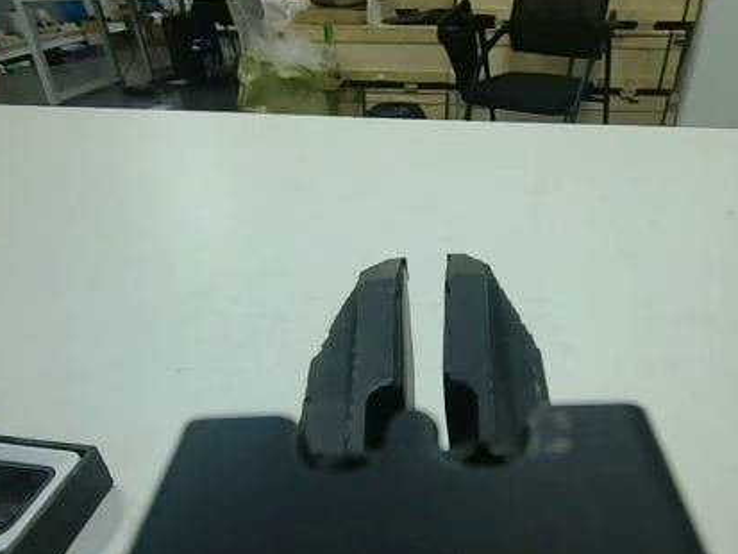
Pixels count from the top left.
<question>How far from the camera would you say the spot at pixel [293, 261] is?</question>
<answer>Approximately 36.7cm</answer>
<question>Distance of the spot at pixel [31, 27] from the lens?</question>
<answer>Approximately 340.1cm</answer>
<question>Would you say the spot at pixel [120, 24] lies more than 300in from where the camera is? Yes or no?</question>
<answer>No</answer>
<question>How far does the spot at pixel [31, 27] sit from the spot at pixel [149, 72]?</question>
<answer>Approximately 65.7cm</answer>
